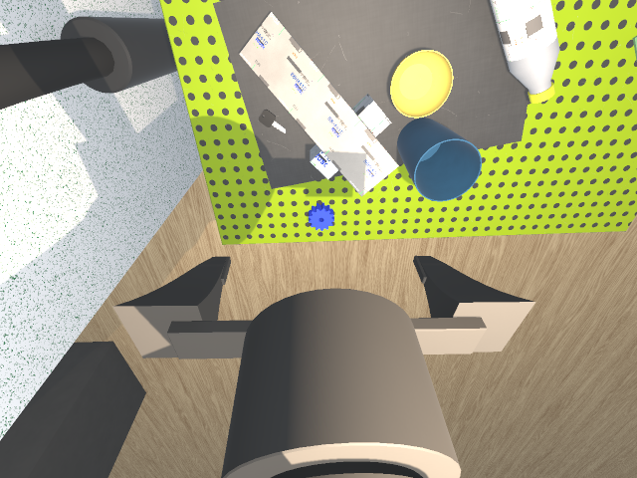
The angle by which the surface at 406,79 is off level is 1°.
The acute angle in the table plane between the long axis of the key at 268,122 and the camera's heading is 51°.
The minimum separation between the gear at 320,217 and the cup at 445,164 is 14.9cm.
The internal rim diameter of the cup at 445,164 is 8.2cm.
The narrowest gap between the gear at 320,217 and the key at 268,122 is 13.7cm.
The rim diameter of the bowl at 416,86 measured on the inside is 8.3cm.
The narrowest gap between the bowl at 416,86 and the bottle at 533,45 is 6.8cm.
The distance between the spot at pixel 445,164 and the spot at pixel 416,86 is 12.4cm.
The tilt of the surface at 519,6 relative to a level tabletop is 29°.
